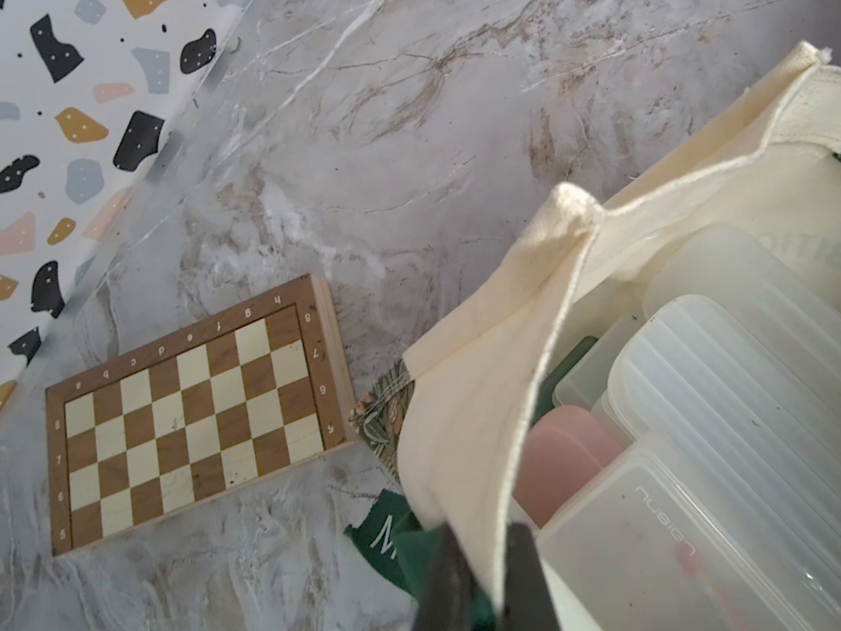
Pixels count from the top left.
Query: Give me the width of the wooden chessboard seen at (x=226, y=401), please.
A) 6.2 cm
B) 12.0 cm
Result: B
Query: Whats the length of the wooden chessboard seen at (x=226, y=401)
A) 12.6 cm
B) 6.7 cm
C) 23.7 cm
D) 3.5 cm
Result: C
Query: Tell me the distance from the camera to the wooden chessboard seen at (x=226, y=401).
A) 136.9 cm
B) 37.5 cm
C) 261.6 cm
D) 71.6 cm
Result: B
